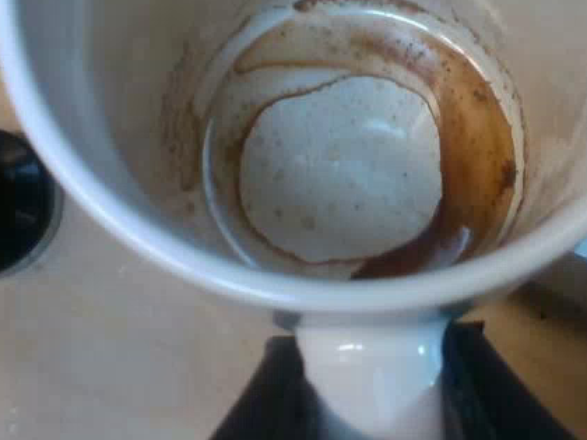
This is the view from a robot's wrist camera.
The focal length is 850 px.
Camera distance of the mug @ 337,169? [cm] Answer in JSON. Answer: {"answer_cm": 15.9}
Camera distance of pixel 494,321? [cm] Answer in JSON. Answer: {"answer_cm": 26.7}
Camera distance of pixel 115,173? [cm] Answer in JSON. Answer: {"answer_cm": 10.9}
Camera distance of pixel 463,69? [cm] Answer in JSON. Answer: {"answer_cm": 15.3}
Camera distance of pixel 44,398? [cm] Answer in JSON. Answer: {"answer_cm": 28.2}
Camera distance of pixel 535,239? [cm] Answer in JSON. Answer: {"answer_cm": 8.5}
